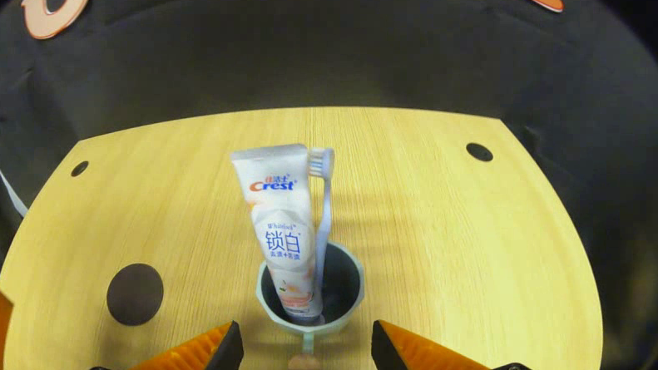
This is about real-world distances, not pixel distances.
[request] How far is it from pixel <148, 94> over to pixel <215, 164>? Roughly is fine. Answer in a sentence.
[reply] Pixel <148, 94> and pixel <215, 164> sit about 26 cm from each other.
[request] What's the depth to pixel <235, 95>? Roughly is fine. Answer in a sentence.
[reply] The distance between the lens and pixel <235, 95> is 46 cm.
[request] Say the depth of pixel <285, 323>. Roughly is fine. Answer in a sentence.
[reply] As far as I can tell, pixel <285, 323> is 13 cm from the camera.
[request] How far is pixel <195, 343> from me, looking through this camera? Roughly is fine. Answer in a sentence.
[reply] Along the camera's viewing axis, pixel <195, 343> is 10 cm out.
[request] Which would the camera see as farther away: pixel <406, 191> or pixel <116, 130>? Answer in a sentence.
[reply] Of the pair pixel <406, 191> and pixel <116, 130>, the one farther out is pixel <116, 130>.
